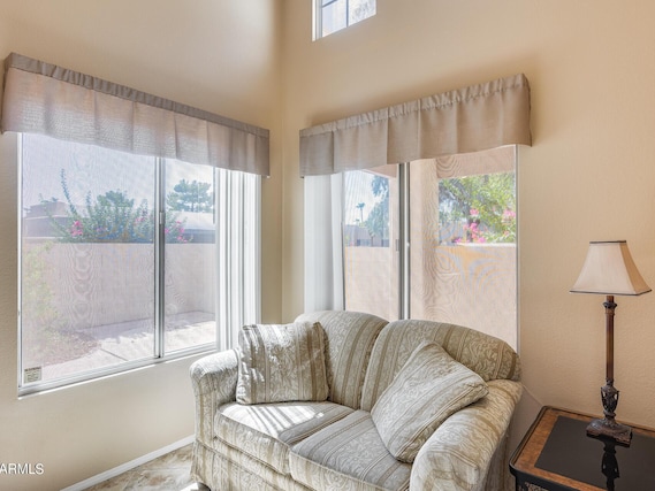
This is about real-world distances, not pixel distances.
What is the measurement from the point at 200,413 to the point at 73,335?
2.79ft

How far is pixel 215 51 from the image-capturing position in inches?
107

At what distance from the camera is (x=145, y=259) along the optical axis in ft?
8.02

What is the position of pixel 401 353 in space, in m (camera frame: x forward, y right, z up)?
(2.06, 0.40, -0.58)

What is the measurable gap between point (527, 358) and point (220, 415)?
64.5 inches

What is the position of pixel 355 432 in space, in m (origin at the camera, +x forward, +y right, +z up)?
(1.73, 0.13, -0.85)

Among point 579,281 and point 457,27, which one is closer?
point 579,281

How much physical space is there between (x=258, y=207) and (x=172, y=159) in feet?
2.45

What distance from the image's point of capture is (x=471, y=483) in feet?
3.98

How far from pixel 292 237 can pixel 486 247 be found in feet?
4.98

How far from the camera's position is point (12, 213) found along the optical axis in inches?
74.4

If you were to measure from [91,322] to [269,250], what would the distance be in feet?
4.31

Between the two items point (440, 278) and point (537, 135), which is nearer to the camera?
point (537, 135)

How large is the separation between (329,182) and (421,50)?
106cm

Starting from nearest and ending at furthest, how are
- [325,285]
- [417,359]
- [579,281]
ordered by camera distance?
[579,281] → [417,359] → [325,285]

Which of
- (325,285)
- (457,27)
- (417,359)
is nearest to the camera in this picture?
(417,359)

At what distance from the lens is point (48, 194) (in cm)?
205

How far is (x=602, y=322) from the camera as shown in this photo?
5.91ft

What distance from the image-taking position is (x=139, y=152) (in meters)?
2.26

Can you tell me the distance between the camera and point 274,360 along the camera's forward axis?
2.18 meters

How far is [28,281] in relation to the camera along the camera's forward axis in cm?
198

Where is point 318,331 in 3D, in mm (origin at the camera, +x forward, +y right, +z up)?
(2380, -56, -537)

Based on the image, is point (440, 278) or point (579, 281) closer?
point (579, 281)
